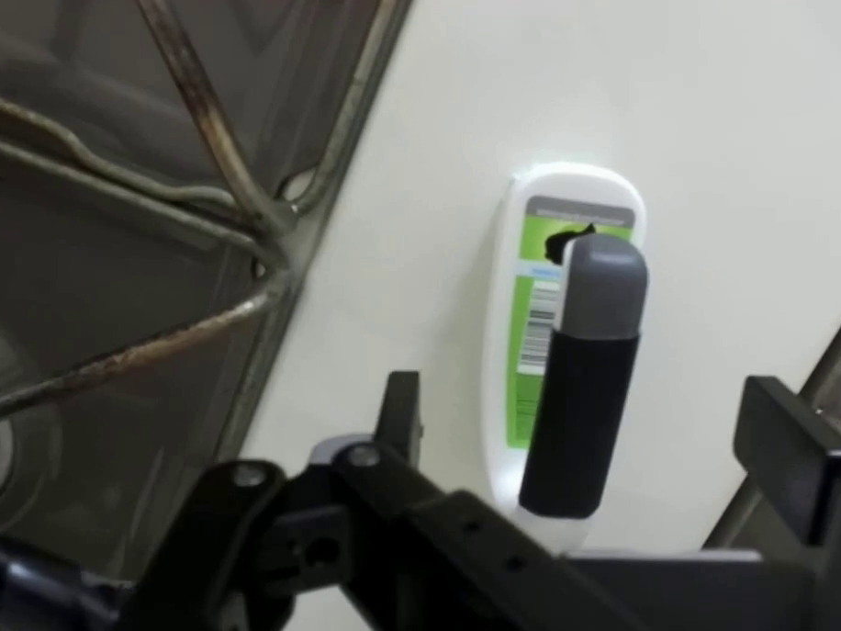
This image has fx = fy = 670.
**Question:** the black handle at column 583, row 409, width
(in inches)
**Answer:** 0.7 in

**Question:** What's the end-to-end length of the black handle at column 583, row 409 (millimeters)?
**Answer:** 66 mm

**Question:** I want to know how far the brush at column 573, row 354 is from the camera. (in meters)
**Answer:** 0.148 m

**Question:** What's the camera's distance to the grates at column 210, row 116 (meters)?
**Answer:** 0.156 m

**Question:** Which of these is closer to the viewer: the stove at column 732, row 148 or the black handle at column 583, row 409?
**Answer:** the black handle

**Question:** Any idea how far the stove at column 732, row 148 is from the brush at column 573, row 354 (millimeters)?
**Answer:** 98 mm

